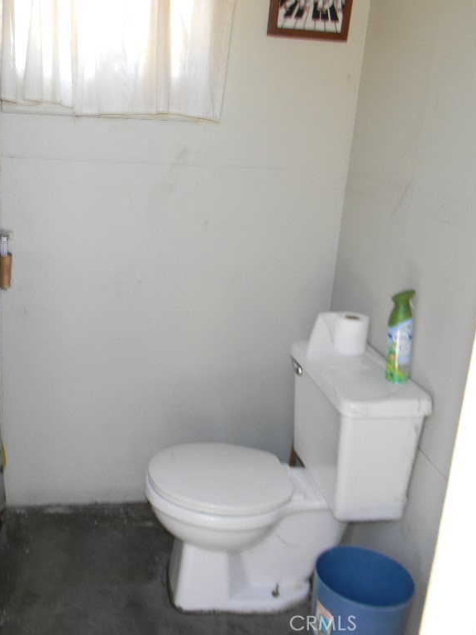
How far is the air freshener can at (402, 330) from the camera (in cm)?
177.8
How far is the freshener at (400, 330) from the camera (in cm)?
177.8
